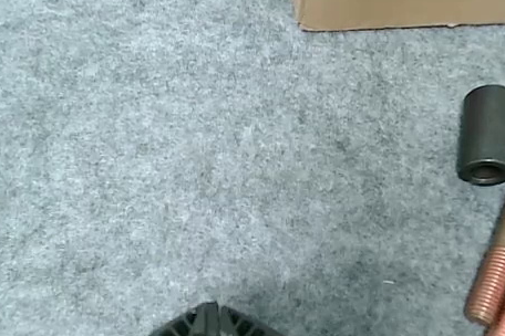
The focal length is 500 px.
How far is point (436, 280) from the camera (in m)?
0.18
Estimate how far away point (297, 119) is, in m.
0.20
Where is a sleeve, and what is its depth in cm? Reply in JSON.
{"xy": [485, 133], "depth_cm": 18.1}
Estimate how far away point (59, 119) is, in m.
0.19
